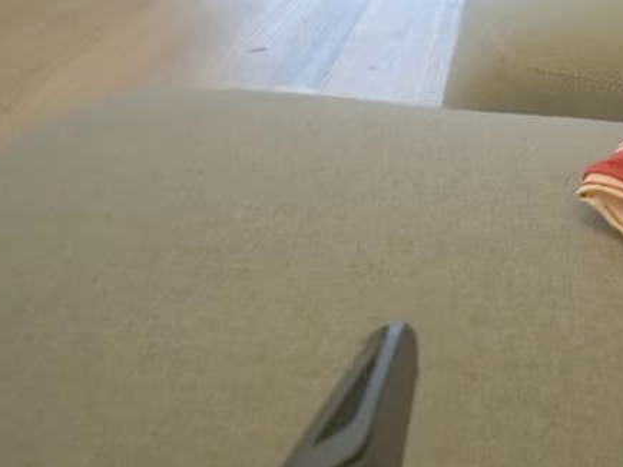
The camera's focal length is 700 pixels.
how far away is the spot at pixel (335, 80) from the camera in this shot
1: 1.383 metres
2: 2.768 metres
1
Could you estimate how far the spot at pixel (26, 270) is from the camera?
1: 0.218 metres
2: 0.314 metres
2
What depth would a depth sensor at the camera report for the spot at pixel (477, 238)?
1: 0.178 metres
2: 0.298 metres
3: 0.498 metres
2
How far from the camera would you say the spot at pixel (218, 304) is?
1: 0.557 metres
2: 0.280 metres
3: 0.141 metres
2
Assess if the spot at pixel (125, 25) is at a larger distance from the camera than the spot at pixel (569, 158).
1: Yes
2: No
1
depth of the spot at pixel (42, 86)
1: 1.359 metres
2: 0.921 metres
1
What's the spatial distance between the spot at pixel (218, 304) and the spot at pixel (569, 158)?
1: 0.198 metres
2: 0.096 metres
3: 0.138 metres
1
